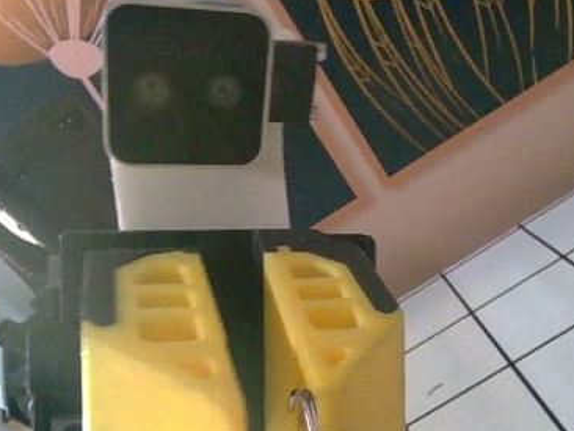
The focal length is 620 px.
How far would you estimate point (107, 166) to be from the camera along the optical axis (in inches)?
9.53

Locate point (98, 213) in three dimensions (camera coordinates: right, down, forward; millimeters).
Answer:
(-71, 0, 236)

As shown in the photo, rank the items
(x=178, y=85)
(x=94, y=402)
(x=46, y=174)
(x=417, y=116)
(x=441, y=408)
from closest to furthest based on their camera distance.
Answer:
(x=94, y=402), (x=178, y=85), (x=46, y=174), (x=441, y=408), (x=417, y=116)

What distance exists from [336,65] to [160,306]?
58.8 cm

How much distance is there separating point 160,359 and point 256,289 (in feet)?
0.203

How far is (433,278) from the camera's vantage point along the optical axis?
68.4 cm

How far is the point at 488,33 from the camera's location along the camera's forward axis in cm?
67.7

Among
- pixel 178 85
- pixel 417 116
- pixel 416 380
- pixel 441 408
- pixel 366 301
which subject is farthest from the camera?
pixel 417 116

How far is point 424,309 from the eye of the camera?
0.641 meters

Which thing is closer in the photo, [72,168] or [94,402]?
[94,402]

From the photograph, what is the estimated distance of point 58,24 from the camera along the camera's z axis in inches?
25.95

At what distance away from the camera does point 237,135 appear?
175mm

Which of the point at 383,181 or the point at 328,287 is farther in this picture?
the point at 383,181

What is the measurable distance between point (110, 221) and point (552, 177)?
607mm

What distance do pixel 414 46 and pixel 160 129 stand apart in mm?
561

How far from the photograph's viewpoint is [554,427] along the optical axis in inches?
15.96

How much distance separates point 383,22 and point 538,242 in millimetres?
284

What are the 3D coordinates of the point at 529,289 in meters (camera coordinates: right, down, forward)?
(0.223, 0.068, 0.559)

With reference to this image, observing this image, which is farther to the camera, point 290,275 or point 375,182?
point 375,182

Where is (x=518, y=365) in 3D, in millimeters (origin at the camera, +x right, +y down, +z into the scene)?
(184, 120, 480)

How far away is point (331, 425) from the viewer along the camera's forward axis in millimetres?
95

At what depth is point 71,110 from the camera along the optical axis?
24.7cm
